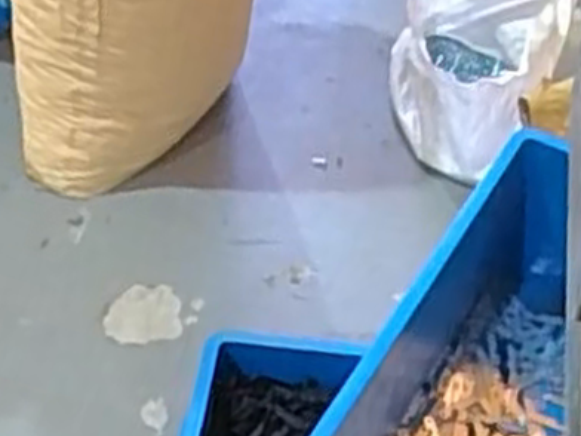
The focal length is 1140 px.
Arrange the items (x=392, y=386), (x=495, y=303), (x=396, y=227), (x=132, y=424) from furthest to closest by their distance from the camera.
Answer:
(x=396, y=227)
(x=132, y=424)
(x=495, y=303)
(x=392, y=386)

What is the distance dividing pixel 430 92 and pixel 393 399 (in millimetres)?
739

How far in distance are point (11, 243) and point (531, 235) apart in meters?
0.73

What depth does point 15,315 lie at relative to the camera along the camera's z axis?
1.52 meters

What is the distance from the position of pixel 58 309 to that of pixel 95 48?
0.34 meters

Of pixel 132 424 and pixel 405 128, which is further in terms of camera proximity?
pixel 405 128

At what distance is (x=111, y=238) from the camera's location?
5.317 feet

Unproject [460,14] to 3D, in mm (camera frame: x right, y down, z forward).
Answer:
(291, -350, 1934)

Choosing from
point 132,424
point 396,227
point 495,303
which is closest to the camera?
point 495,303

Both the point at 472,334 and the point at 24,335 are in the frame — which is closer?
the point at 472,334

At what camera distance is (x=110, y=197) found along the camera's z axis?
1.67m

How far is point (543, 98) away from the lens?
1.71 m

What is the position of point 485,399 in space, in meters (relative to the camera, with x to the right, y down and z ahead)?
(0.203, 0.190, 1.174)

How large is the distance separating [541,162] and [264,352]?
0.36m

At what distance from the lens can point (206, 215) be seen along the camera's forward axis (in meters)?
1.65

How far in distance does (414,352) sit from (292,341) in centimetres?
13.5

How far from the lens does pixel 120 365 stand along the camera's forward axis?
1473mm

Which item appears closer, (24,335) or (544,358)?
(544,358)

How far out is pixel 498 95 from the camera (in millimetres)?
1665

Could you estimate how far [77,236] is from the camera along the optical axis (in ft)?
5.32

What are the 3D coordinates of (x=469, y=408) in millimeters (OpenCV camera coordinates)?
(184, 197, 1163)

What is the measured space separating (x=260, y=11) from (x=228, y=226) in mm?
589

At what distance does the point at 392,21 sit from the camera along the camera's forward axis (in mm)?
2063
